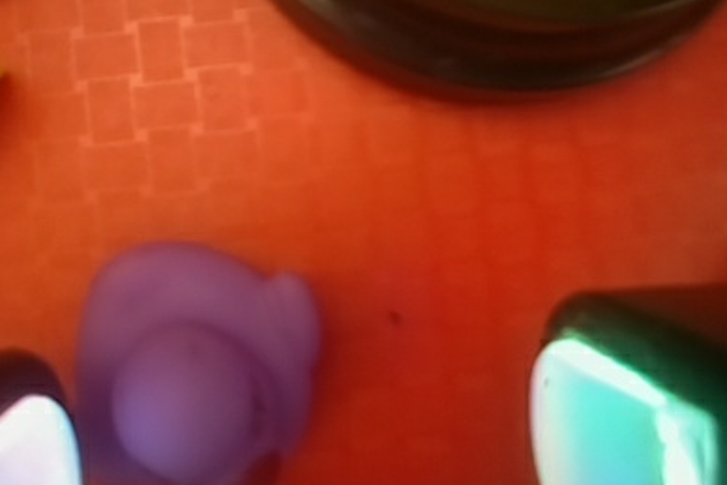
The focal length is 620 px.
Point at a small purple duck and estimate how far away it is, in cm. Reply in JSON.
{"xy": [197, 345], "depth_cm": 6.8}
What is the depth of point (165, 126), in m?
0.091
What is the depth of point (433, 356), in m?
0.090
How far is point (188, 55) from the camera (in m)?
0.092
